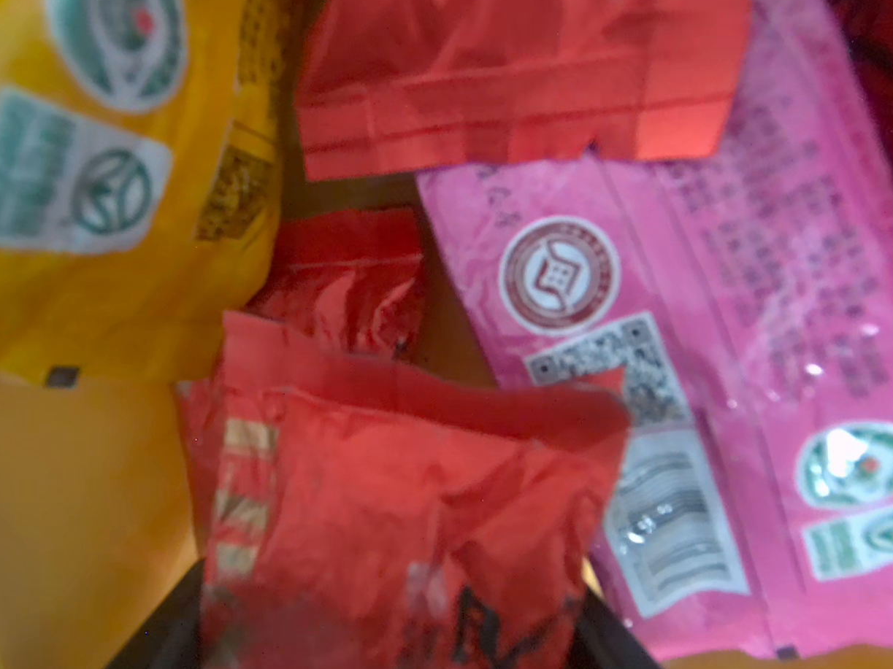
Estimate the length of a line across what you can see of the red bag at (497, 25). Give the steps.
True size ≈ 5.0 cm
Endpoints: (315, 25), (747, 25)
Size in the image = 747 - 315 = 432 px
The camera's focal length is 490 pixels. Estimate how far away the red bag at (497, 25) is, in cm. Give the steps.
Distance from the camera = focal length * true size / size in the image = 490 * 5.0 / 432 = 5.7 cm
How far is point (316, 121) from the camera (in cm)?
6.7
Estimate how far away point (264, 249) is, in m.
0.08
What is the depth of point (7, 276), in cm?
4.5
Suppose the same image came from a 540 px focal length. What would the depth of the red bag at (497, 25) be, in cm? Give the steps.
Distance from the camera = focal length * true size / size in the image = 540 * 5.0 / 432 = 6.2 cm
